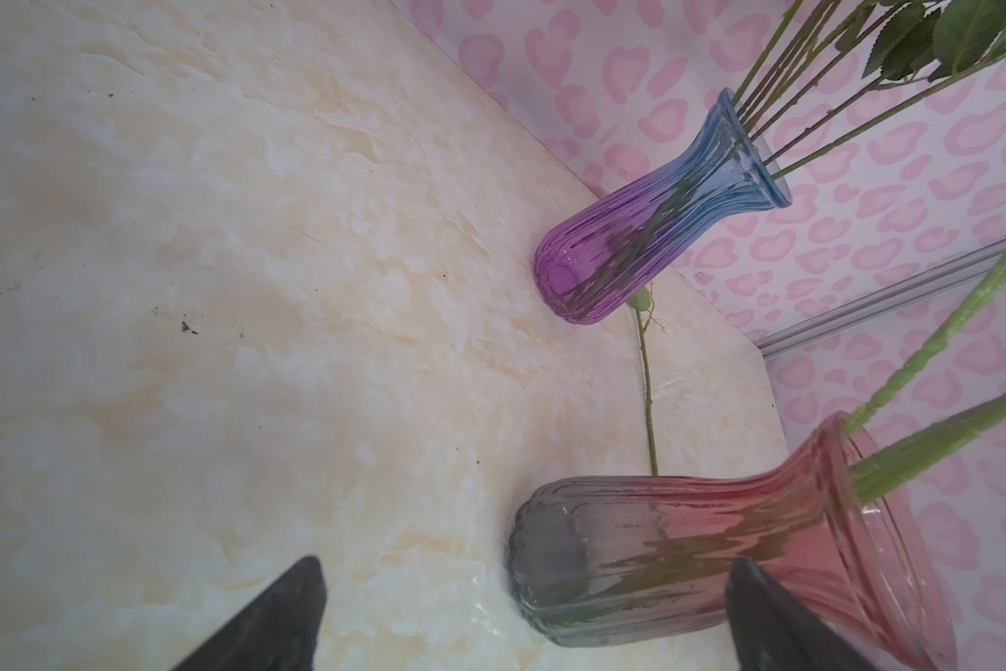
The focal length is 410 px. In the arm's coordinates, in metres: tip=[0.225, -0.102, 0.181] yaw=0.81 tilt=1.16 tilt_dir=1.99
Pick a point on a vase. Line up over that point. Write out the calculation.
Vase: at (624, 549)
Spot straight below the gripper: (285, 605)
Gap right in the image: about 0.147 m
Gap up in the image: about 0.024 m
Image right, in the arm's axes = (cos(yaw), sin(yaw)) = (cos(0.81), sin(0.81)) = (0.689, 0.724)
Image up, in the arm's axes = (-sin(yaw), cos(yaw)) = (-0.724, 0.689)
Move = gap right * image right + gap up * image up = 0.147 * (0.689, 0.724) + 0.024 * (-0.724, 0.689) = (0.084, 0.123) m
Goal = tip + move = (0.225, -0.102) + (0.084, 0.123) = (0.309, 0.021) m
Length of the move = sqrt(0.084^2 + 0.123^2) = 0.149 m
Already lined up (within 0.02 m)? 0.149 >= 0.02, so no
